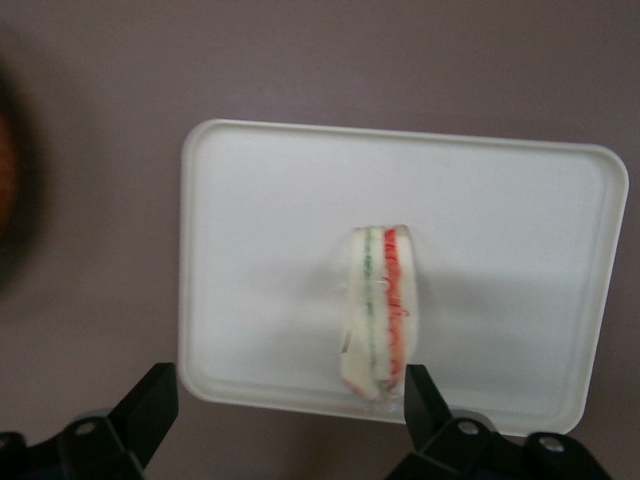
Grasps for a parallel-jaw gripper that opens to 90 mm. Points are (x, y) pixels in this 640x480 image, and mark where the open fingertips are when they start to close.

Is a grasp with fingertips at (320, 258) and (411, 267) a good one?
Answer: No

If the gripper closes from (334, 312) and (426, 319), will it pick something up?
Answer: Yes

